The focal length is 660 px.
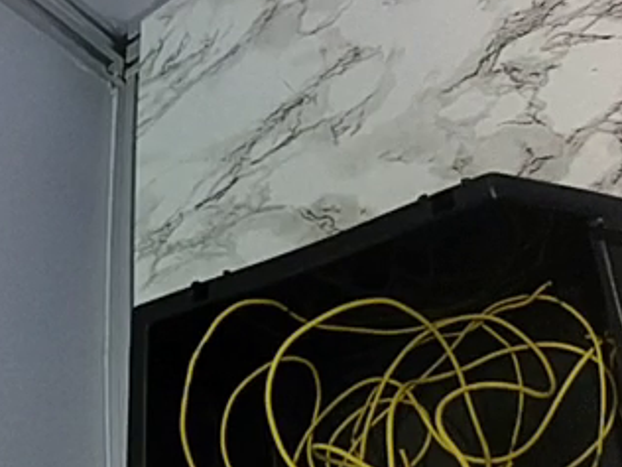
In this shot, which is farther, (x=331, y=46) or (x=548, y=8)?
(x=331, y=46)

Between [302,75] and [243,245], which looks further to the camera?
[302,75]

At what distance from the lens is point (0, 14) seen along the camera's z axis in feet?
1.500

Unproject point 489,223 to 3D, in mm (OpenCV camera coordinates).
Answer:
(53, -3, 194)

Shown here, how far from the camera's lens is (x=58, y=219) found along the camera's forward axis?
0.436m

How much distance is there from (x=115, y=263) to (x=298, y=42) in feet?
0.661

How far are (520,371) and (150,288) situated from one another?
0.213 metres

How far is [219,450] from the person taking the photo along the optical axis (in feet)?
0.794

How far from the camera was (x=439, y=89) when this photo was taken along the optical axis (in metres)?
0.310

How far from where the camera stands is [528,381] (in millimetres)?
228

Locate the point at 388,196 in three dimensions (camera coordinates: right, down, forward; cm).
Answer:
(3.5, -1.7, 30.1)

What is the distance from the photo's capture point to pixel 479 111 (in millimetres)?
294

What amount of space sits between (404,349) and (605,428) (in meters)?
0.080

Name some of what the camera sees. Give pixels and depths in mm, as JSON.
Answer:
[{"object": "black tray", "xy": [552, 205], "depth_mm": 190}]

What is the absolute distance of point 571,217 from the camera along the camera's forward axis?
19.3 cm

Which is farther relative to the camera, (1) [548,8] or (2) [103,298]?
(2) [103,298]

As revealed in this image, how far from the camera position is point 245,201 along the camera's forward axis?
350 mm

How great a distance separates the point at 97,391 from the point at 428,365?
247 mm
